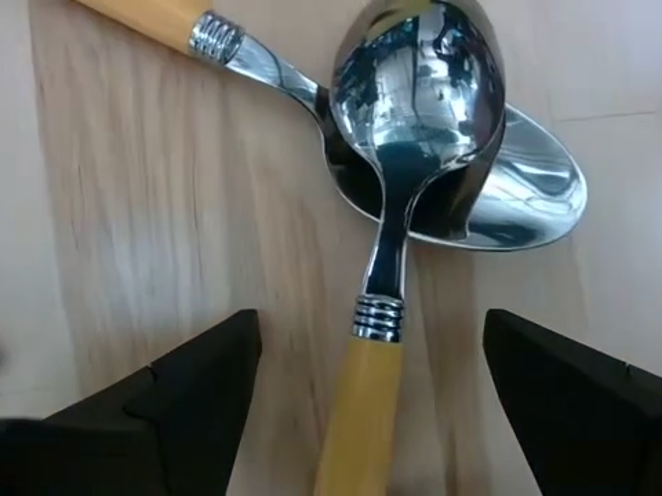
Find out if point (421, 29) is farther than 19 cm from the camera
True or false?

False.

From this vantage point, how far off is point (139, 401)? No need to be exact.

6 cm.

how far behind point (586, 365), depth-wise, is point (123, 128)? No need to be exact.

4 cm.

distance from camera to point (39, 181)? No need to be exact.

11 cm.

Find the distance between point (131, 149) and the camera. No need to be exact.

11 cm.

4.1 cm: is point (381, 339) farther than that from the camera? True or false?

True.

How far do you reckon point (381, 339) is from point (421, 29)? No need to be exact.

6 cm.

